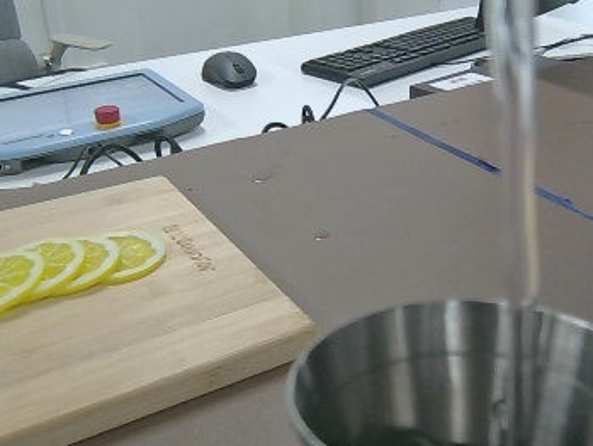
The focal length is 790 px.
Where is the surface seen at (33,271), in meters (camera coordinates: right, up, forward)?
(-0.143, -0.026, 0.457)

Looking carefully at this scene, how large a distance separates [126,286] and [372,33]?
3.673 ft

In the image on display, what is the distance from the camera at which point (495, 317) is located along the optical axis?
0.415 ft

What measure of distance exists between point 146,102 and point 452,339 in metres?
0.97

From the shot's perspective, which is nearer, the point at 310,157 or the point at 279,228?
the point at 279,228

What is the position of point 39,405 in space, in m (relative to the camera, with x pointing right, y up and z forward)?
(-0.113, -0.081, 0.371)

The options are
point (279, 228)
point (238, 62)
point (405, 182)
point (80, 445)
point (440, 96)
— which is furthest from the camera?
point (238, 62)

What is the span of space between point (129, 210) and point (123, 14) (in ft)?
7.10

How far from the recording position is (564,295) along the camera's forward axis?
17.75 inches

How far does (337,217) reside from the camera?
56.2 cm

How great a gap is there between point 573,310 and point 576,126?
314 mm

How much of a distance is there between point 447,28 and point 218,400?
116.3 centimetres

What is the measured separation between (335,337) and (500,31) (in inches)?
2.13

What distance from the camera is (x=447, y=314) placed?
0.13m

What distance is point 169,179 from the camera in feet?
2.09

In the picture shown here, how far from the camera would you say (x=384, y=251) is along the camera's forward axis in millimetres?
512

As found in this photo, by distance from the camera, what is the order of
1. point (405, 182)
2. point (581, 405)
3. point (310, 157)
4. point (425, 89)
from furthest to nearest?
point (425, 89)
point (310, 157)
point (405, 182)
point (581, 405)

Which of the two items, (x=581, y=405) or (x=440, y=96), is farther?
(x=440, y=96)

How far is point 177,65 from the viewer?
1323 mm

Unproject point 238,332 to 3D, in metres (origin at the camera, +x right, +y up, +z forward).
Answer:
(-0.029, -0.056, 0.410)

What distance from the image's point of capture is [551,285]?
1.514 ft

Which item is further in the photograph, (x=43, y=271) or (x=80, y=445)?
(x=43, y=271)

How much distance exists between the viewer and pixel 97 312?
17.20 inches
